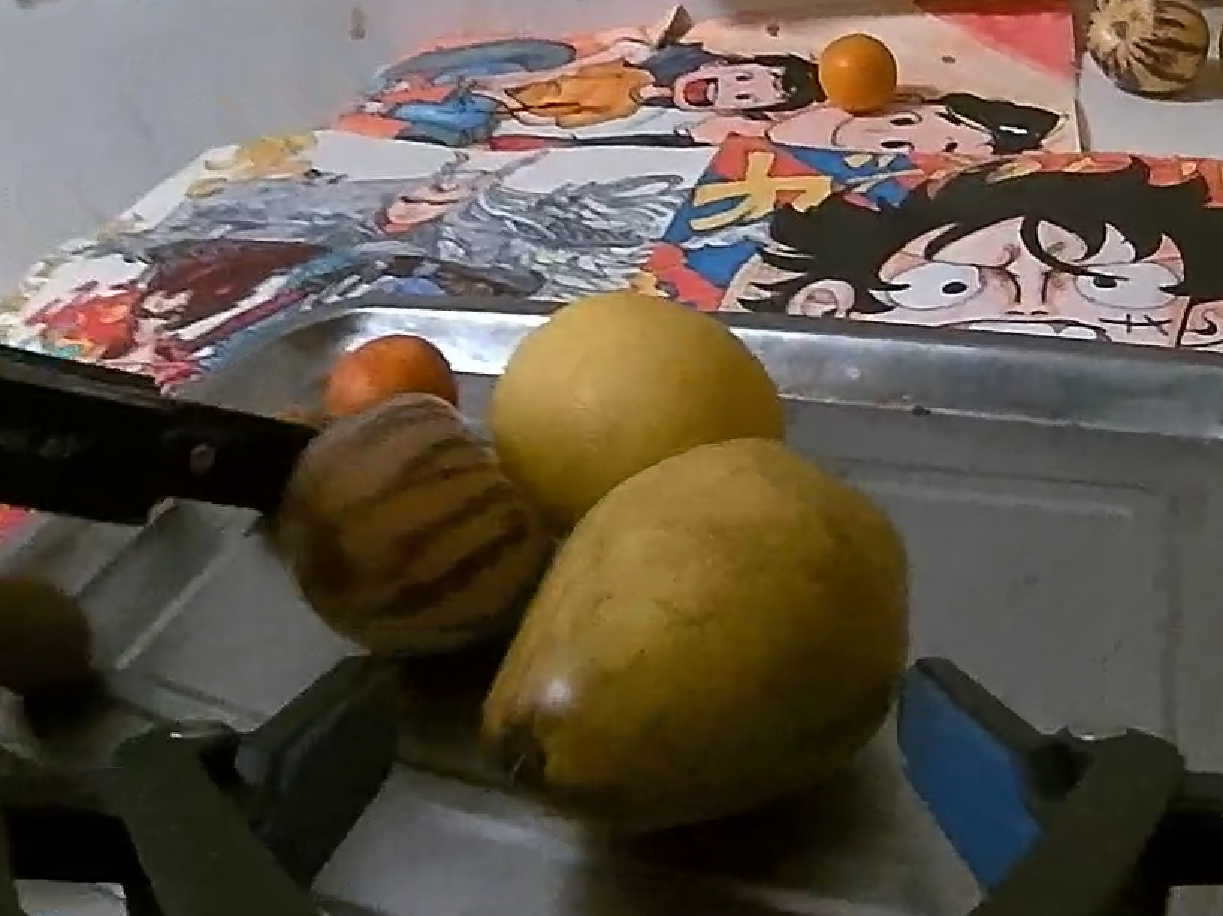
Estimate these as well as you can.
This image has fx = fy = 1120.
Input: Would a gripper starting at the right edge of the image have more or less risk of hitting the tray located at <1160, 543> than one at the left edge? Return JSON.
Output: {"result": "more"}
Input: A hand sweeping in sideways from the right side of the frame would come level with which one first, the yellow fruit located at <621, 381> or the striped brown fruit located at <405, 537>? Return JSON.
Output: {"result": "the yellow fruit"}
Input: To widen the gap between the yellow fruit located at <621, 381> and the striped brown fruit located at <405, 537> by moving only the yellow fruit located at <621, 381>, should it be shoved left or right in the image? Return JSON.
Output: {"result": "right"}
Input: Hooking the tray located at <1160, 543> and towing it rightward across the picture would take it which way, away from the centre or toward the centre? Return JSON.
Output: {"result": "away from the centre"}
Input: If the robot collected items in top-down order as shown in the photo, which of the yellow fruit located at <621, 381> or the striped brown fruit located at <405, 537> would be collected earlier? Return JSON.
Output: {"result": "the yellow fruit"}
